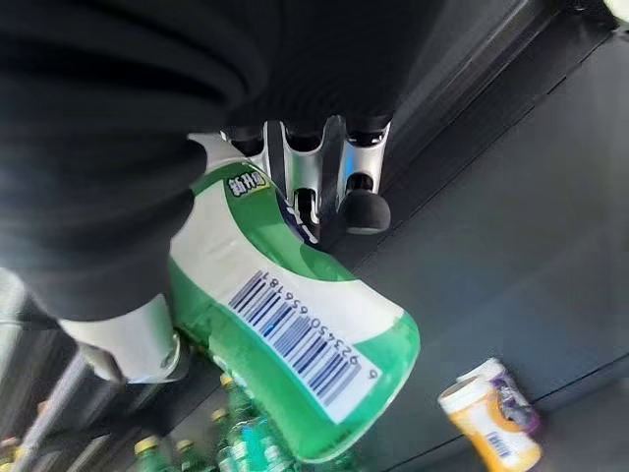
[request] What's the camera depth reading for the surface at 201,329?
A) 8.3 centimetres
B) 5.2 centimetres
[reply] A) 8.3 centimetres
[request] What's the camera depth reading for the surface at 483,299?
A) 40.0 centimetres
B) 28.4 centimetres
[reply] A) 40.0 centimetres
[request] What's the camera depth reading for the surface at 602,301?
A) 12.2 centimetres
B) 7.4 centimetres
C) 33.3 centimetres
D) 20.2 centimetres
[reply] C) 33.3 centimetres
[request] What's the camera depth reading for the surface at 610,255?
A) 13.9 centimetres
B) 21.3 centimetres
C) 32.6 centimetres
D) 9.0 centimetres
[reply] C) 32.6 centimetres
[request] What's the camera depth reading for the surface at 275,324?
A) 16.6 centimetres
B) 34.8 centimetres
C) 72.8 centimetres
D) 7.9 centimetres
[reply] D) 7.9 centimetres
[request] What's the camera depth reading for the surface at 580,333?
A) 55.3 centimetres
B) 34.7 centimetres
[reply] B) 34.7 centimetres
[request] Estimate how far from the lens the surface at 259,366 is.
A) 2.2 centimetres
B) 7.8 centimetres
C) 4.1 centimetres
D) 14.5 centimetres
[reply] B) 7.8 centimetres
[request] Measure the straight-line distance from the surface at 483,299 to the surface at 201,329.
A) 41.4 centimetres
B) 59.3 centimetres
[reply] A) 41.4 centimetres
